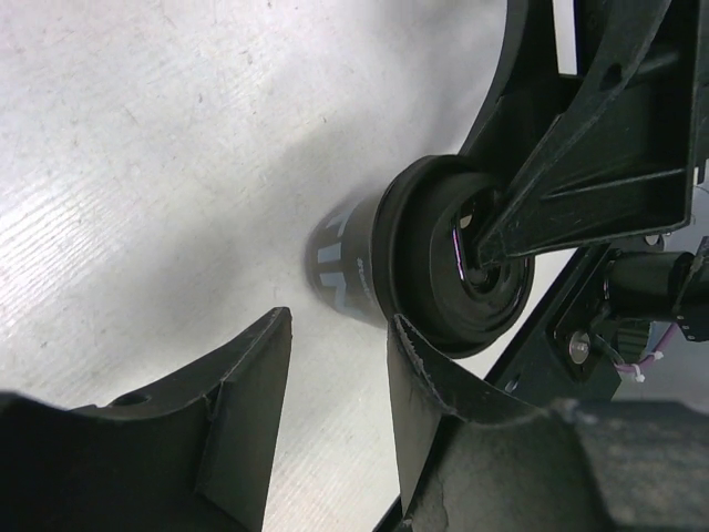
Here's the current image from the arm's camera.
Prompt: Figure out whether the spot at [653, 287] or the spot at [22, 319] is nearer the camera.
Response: spot at [22, 319]

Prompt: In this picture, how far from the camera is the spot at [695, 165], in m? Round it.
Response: 0.15

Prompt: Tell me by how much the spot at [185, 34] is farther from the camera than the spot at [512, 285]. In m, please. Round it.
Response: 0.03

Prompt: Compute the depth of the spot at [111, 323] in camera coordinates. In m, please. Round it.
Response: 0.21

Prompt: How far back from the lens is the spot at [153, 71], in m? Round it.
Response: 0.21

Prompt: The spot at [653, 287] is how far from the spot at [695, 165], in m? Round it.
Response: 0.24

